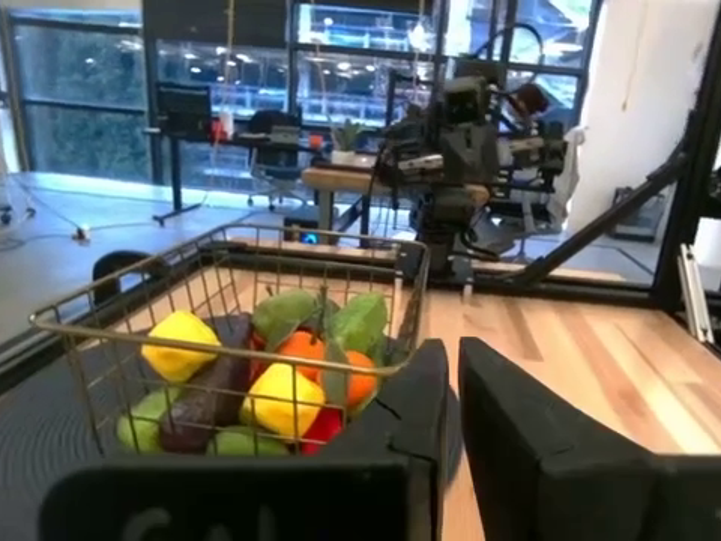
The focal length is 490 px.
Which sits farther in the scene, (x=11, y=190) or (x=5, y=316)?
(x=11, y=190)

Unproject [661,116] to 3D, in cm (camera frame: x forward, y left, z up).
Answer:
(424.2, -278.1, 142.7)

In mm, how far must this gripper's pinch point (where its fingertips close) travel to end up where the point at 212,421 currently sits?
266

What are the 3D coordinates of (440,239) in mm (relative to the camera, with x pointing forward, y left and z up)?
(747, -125, 48)

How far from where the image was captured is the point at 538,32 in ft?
13.649

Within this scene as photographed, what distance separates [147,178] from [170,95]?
0.840 meters

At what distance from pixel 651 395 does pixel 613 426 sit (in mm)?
87

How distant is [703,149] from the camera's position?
2.084ft

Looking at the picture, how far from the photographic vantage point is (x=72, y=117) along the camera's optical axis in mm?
4768

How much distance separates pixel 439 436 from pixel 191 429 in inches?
11.68

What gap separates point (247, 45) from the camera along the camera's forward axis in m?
4.287

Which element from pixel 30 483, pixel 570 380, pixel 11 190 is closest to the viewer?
pixel 30 483

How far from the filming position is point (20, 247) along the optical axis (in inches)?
144.21

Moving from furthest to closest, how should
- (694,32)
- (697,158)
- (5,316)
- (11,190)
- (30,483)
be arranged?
1. (11,190)
2. (694,32)
3. (5,316)
4. (697,158)
5. (30,483)

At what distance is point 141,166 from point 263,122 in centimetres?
134.4

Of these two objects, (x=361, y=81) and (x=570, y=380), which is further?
(x=361, y=81)

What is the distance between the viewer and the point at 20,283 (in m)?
3.038

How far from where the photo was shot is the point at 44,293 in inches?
114.69

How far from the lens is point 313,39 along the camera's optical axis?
13.737 ft

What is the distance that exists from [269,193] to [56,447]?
4.252 meters

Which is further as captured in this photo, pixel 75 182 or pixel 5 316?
pixel 75 182

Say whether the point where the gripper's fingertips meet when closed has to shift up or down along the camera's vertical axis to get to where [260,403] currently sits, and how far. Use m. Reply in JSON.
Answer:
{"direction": "down", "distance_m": 0.066}

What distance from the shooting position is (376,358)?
16.86 inches

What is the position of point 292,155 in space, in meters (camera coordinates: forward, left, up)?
(4.356, 0.589, 1.008)

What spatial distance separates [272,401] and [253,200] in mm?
4433

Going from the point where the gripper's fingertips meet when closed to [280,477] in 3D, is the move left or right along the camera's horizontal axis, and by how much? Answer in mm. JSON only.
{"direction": "left", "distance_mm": 26}

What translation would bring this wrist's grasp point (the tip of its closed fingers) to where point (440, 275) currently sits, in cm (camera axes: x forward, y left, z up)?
(65.4, -10.8, 1.2)
